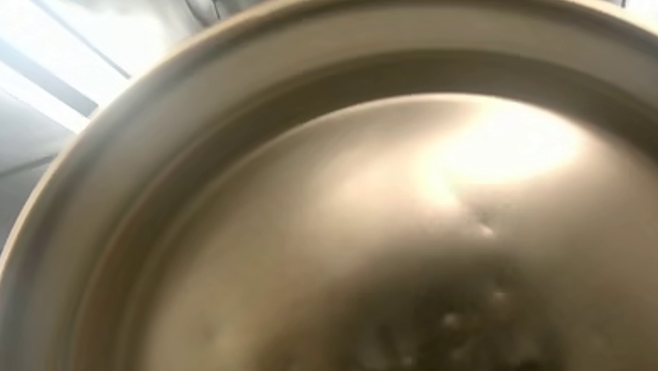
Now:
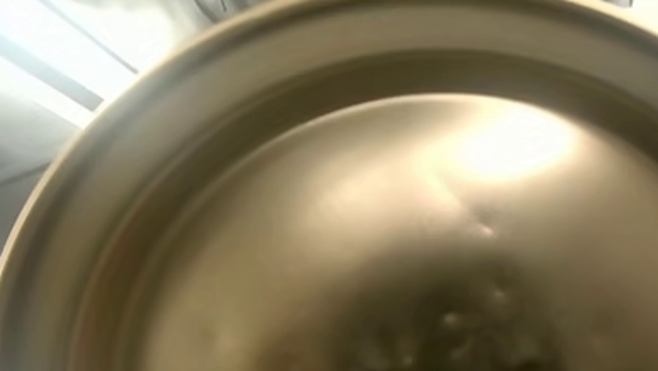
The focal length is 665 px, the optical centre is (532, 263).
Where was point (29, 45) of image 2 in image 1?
[20, 44]
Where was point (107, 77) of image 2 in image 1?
[99, 81]
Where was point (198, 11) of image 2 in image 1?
[191, 17]
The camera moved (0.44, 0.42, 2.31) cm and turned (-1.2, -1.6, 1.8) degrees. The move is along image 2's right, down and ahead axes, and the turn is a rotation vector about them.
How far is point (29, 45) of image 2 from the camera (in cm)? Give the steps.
Same point in image 1: (20, 44)
Lens distortion: too large to triangulate
Estimated depth ≈ 155.8 cm
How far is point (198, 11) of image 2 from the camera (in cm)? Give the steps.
Same point in image 1: (191, 17)
Lens distortion: small
Corrected for the turn = (191, 17) rotated by (1.2, 1.6, -1.8) degrees = (204, 15)
Parallax in x = 204 − 198 = 6 px, too small to triangulate
Estimated depth ≈ 182.6 cm
